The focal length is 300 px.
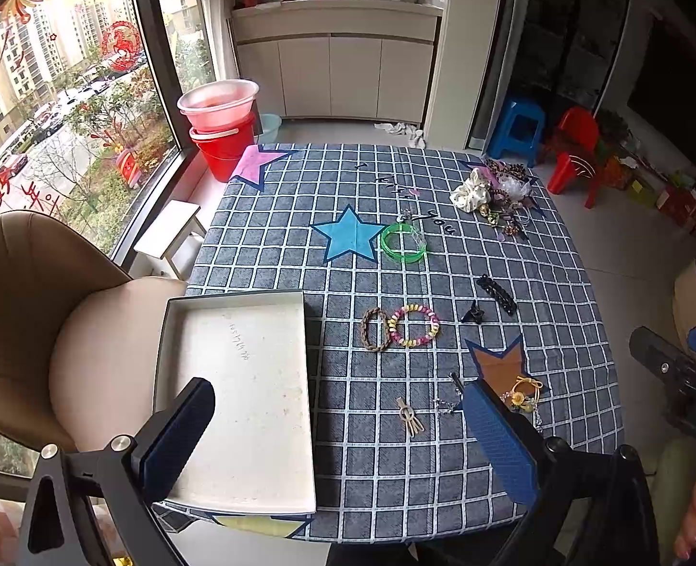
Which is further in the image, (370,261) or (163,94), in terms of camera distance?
(163,94)

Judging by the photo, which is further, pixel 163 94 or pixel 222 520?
pixel 163 94

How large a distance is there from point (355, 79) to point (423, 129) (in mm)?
540

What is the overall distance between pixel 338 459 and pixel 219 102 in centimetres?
164.5

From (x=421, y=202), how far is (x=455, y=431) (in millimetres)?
416

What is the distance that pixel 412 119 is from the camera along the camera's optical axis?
1687 millimetres

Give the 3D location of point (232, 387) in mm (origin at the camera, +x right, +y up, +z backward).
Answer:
(-154, -139, -356)

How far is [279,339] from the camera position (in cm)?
39.8

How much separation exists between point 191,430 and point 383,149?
27.68 inches

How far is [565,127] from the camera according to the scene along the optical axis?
1329mm

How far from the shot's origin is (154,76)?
0.93 m

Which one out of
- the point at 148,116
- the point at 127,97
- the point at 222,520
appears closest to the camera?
the point at 222,520

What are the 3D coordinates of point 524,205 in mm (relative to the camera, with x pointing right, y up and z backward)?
(410, 184, -586)

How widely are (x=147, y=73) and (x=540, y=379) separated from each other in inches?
69.04

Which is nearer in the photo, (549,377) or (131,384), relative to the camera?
(549,377)

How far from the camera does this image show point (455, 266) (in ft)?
1.57

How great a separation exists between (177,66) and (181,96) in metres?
0.23

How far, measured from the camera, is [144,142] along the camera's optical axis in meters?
1.03

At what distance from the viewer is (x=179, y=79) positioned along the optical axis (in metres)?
1.10

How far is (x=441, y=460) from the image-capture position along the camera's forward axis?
1.033 feet

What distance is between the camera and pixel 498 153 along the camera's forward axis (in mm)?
1627

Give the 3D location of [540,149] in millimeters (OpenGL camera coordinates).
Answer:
(1368, 958, -1623)

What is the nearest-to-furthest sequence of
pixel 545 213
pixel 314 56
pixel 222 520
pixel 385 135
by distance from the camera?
pixel 222 520, pixel 545 213, pixel 314 56, pixel 385 135
